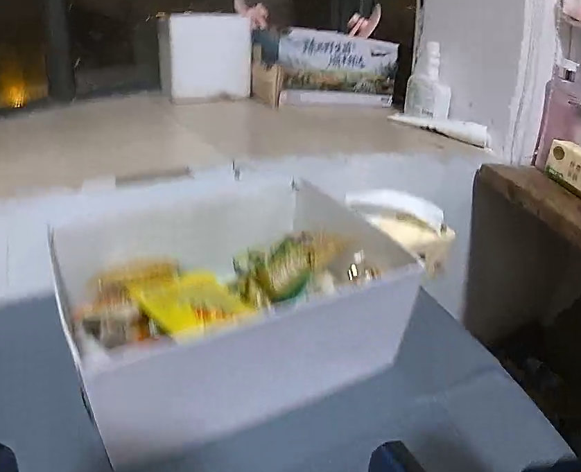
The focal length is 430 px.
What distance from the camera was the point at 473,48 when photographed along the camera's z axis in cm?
74.6

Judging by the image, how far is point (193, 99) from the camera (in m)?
0.81

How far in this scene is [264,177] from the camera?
0.53m

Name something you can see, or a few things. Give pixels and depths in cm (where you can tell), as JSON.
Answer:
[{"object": "ledge", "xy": [80, 139], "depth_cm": 57.6}, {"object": "white box", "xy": [261, 368], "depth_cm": 29.6}, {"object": "wooden shelf", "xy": [571, 214]}]

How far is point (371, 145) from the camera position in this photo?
2.118 feet

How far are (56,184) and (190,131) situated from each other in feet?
0.81

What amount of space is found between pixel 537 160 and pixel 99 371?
0.89 meters

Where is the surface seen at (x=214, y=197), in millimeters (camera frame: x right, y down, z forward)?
(-79, -41, 450)

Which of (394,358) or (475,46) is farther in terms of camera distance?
(475,46)

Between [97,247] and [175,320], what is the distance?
0.508 feet

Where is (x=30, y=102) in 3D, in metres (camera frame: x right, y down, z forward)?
(-0.552, -0.330, 0.796)

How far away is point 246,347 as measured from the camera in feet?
0.90

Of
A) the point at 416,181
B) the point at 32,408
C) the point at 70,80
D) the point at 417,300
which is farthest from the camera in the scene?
the point at 70,80

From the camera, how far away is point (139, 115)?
27.92 inches

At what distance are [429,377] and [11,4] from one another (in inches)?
39.78

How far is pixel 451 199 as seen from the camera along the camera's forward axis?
72.4 cm

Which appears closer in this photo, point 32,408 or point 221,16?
point 32,408

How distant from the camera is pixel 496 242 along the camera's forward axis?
0.86 metres
